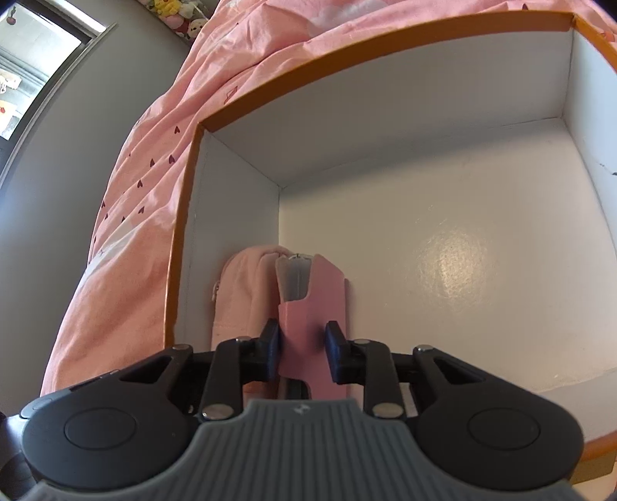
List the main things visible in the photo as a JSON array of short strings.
["black gripper", "open drawer or box with a white interior", "pink boxy object", "pink zippered pouch", "pink patterned fabric", "grey surface", "colourful item at the top edge"]
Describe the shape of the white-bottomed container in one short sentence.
It is a shallow, open, box-like shape with straight sides.
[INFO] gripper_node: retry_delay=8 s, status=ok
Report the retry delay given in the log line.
8 s
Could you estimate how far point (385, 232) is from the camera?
about 19.4 cm
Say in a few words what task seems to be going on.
Placing or picking up an item in a drawer or box
